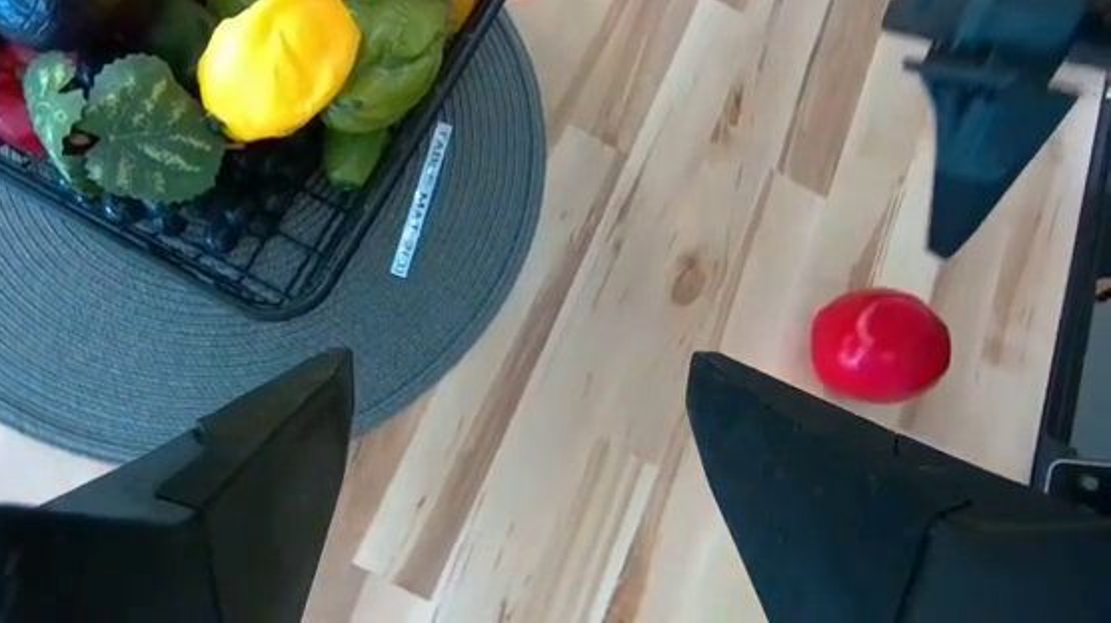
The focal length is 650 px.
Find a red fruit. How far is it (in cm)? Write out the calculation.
Pixel: (878, 336)
Opposite edges: (881, 290), (881, 400)
Size in the image = 400 - 290 = 110 px
Real size ≈ 6.1 cm
Distance = focal length * real size / size in the image = 650 * 6.1 / 110 = 36.0 cm
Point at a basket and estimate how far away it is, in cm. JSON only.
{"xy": [268, 260], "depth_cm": 34.3}
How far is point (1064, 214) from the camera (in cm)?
45.2
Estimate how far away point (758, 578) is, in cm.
8.7
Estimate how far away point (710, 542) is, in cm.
35.6
